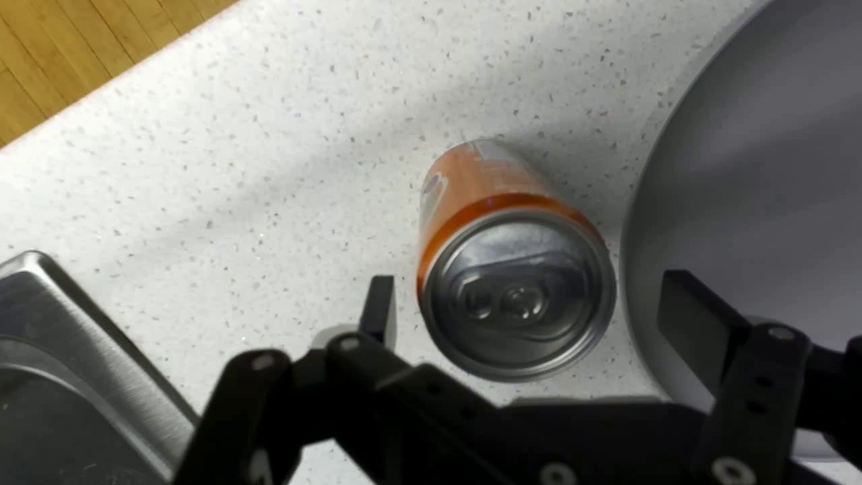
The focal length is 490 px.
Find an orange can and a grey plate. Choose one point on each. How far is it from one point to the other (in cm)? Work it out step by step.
Orange can: at (516, 283), depth ≈ 13.4 cm
Grey plate: at (743, 214), depth ≈ 23.4 cm
Difference in the image plane ≈ 12.7 cm
Depth difference = 23.4 - 13.4 = 10.0 cm
Total distance = √(difference in the image plane² + depth difference²) = √(12.7² + 10.0²) = 16.2 cm
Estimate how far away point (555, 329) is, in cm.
13.8
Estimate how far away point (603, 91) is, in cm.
21.7
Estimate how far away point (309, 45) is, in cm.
20.8
